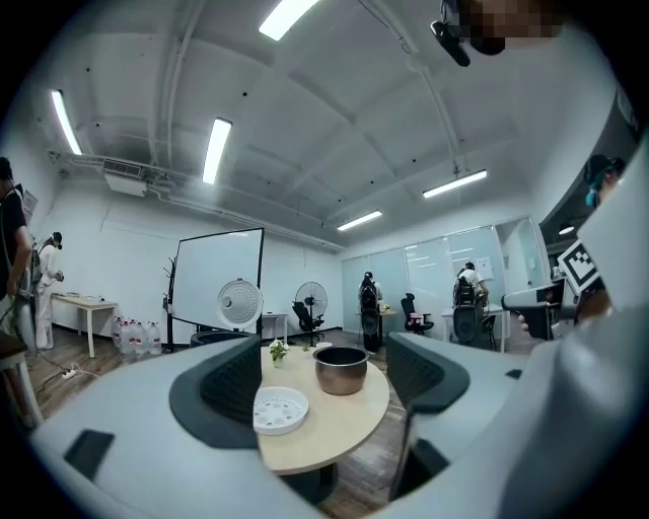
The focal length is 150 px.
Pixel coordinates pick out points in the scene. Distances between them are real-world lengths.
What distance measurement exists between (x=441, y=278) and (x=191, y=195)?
5779 millimetres

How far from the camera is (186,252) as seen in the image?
132.7cm

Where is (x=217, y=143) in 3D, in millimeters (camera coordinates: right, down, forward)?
(-1281, -1408, 1310)

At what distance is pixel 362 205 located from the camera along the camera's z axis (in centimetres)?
407.9

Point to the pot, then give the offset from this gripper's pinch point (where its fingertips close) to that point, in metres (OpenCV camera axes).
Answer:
(340, 368), offset (0.042, 0.320, 0.361)

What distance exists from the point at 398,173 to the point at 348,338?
164.91 inches

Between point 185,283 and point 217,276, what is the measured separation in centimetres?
49.9

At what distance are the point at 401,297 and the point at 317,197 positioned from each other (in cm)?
343.0

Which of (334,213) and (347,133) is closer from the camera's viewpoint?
(347,133)

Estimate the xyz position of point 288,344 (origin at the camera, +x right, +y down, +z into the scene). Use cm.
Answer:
(-84.6, 186.9, 317.6)

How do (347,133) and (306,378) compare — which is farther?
(347,133)

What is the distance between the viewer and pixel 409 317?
3.01 metres

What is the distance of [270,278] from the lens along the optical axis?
3656 millimetres

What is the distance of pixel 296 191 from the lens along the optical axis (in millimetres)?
3704

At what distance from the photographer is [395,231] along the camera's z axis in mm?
3994

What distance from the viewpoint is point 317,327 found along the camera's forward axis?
13.943 feet

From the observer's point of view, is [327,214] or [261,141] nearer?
[261,141]

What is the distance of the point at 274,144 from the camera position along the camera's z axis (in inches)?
91.55
